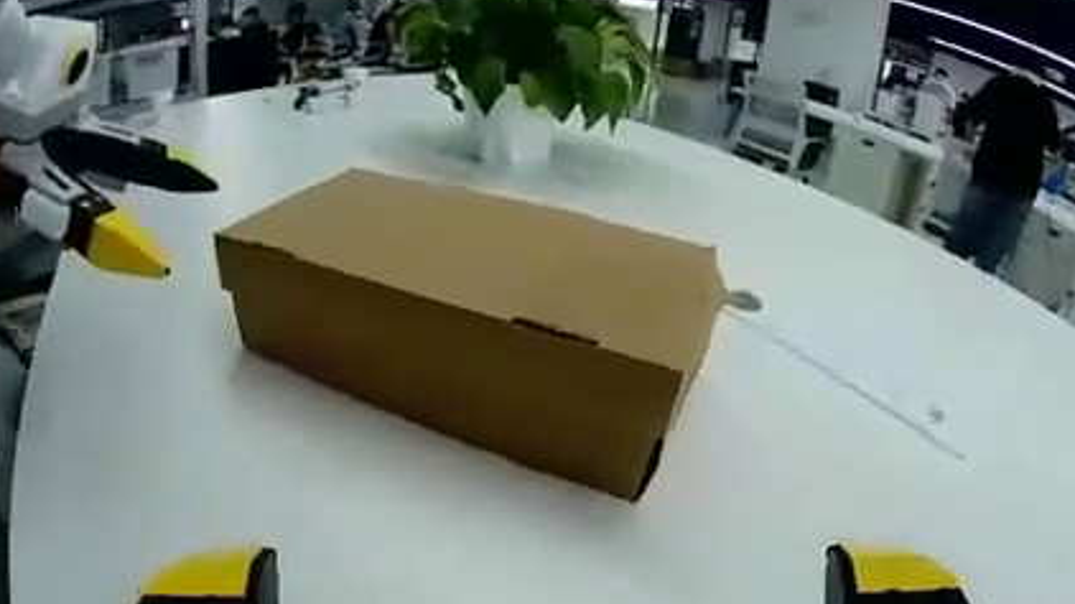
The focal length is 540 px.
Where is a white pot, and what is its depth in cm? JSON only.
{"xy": [510, 136], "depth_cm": 75.2}
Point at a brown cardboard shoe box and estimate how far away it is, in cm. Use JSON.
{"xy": [533, 330], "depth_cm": 24.2}
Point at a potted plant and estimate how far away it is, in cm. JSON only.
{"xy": [523, 54], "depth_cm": 65.2}
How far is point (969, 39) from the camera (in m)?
4.059
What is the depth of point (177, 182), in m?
0.282
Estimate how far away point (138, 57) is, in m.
1.560
